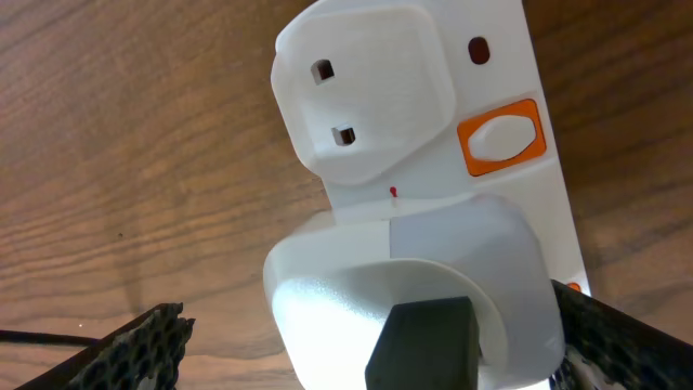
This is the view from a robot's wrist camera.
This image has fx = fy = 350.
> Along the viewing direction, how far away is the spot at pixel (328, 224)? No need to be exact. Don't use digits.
Nine centimetres.
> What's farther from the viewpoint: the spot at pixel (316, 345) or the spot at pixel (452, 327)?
The spot at pixel (316, 345).
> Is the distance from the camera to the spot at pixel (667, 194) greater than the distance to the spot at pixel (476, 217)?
Yes.
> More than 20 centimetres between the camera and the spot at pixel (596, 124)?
No.
